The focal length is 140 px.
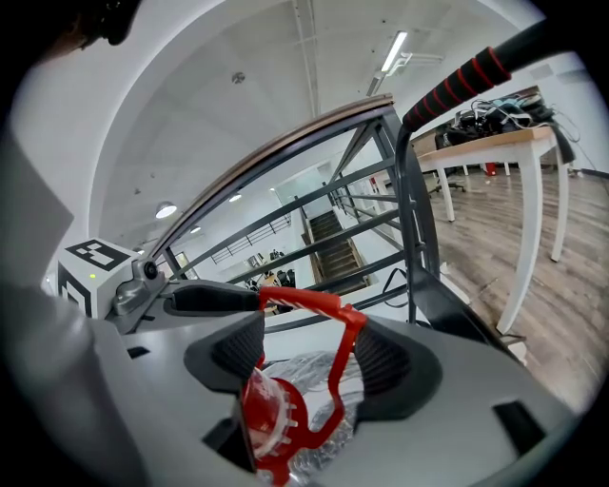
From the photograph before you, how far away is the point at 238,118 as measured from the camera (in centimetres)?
277.4

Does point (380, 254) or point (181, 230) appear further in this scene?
point (380, 254)

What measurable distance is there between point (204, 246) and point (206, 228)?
1.014m

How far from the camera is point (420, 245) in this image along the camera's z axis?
0.495m

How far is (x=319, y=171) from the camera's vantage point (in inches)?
255.33

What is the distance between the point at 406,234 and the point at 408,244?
0.027 metres

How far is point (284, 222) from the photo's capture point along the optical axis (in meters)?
7.130

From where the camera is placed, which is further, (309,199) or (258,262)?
(258,262)

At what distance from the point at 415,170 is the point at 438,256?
36.3cm

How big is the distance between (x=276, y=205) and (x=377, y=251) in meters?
6.242

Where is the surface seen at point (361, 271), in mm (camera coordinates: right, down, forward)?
(223, 109, 558)

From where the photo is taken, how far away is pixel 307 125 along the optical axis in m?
0.388

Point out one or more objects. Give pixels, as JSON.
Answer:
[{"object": "wooden table", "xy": [494, 143]}, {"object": "handle strap", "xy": [347, 352]}, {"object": "red cap", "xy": [266, 418]}]

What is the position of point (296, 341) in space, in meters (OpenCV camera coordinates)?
(-0.060, 0.574, 0.752)

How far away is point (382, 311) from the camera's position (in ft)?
2.186

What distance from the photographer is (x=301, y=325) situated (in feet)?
2.684

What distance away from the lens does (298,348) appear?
27.63 inches

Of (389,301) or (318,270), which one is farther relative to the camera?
(318,270)
